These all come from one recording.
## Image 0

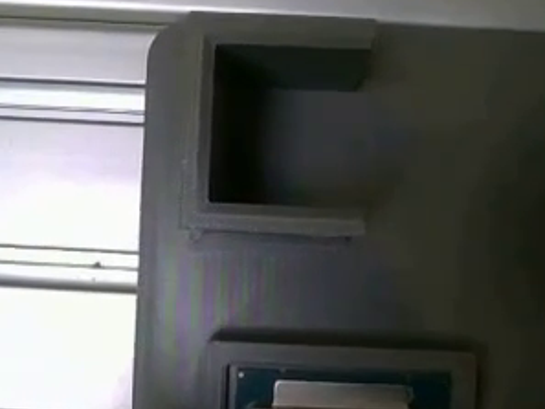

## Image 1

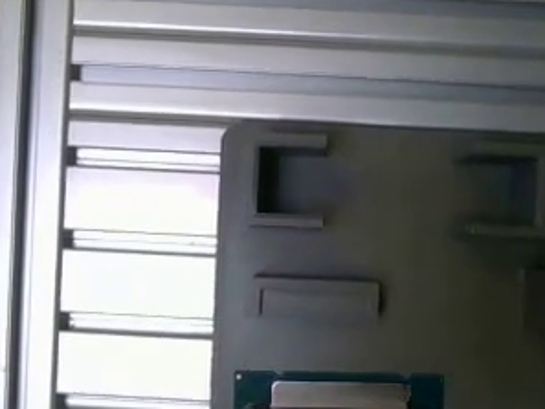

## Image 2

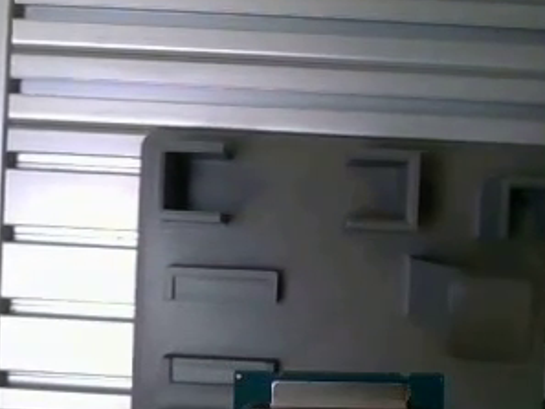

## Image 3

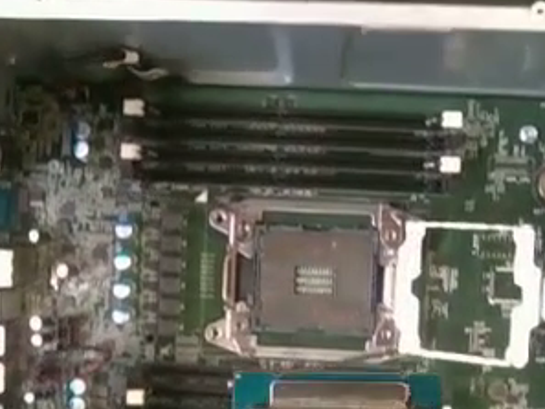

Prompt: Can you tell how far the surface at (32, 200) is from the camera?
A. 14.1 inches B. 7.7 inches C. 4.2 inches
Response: A

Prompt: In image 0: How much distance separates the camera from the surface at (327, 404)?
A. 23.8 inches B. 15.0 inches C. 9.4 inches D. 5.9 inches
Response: D

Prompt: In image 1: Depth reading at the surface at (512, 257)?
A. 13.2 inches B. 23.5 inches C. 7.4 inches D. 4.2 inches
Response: A

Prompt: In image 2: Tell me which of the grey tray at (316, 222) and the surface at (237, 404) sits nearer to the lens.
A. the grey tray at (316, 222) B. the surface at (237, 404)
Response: B

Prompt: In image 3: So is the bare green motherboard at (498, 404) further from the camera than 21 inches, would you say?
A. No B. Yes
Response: A

